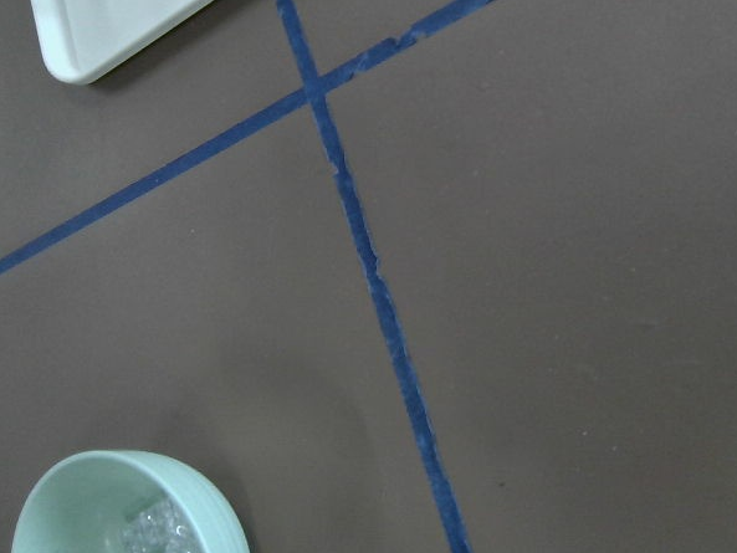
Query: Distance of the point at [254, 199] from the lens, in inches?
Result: 12.4
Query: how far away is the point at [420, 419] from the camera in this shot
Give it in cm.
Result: 27.0
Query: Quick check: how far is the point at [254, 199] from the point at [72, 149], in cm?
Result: 15.0
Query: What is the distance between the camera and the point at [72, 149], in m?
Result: 0.378
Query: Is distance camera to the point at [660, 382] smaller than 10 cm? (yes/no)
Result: no
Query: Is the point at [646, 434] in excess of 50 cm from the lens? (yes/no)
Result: no
